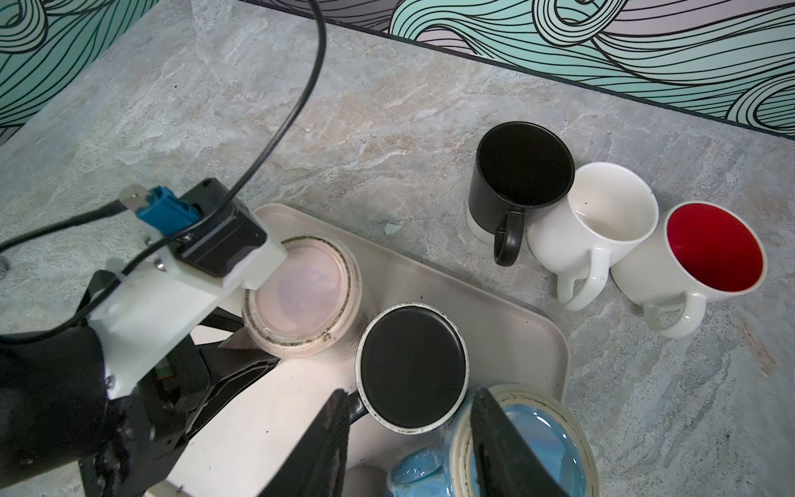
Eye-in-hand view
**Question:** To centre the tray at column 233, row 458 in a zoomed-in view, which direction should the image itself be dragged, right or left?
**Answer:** right

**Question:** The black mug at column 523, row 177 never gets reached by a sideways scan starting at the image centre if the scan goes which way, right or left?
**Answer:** left

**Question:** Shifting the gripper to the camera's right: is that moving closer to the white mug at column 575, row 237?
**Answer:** yes

